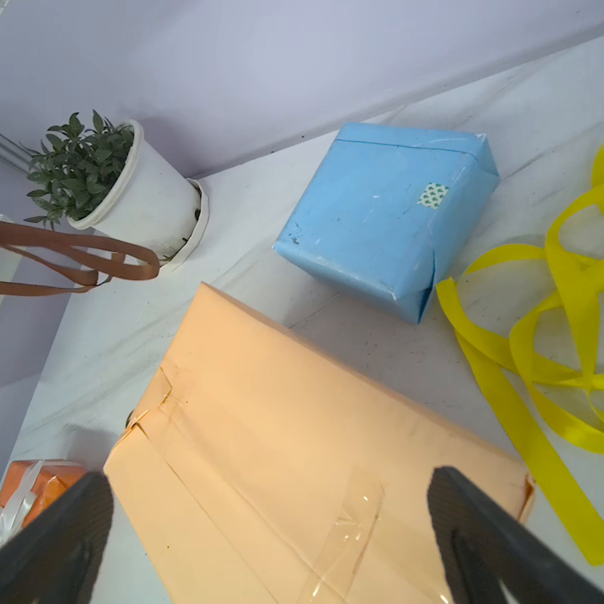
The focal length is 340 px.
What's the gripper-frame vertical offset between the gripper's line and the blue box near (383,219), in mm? up by 18
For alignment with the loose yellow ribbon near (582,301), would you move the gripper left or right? right
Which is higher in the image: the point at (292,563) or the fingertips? The fingertips
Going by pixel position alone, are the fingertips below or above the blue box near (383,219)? Below
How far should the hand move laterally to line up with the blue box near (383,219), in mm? right by 92
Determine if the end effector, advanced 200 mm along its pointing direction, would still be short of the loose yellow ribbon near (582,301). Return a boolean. False
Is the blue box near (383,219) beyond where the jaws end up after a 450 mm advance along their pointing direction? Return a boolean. False
